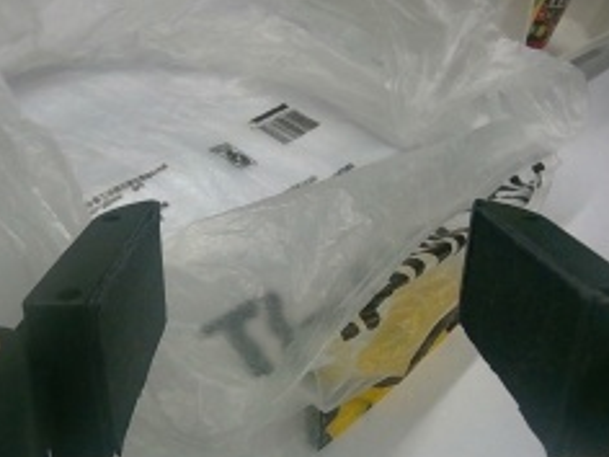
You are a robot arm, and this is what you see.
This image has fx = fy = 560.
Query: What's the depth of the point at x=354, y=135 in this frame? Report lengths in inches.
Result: 12.4 inches
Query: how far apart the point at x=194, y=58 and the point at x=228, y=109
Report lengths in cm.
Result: 5.2 centimetres
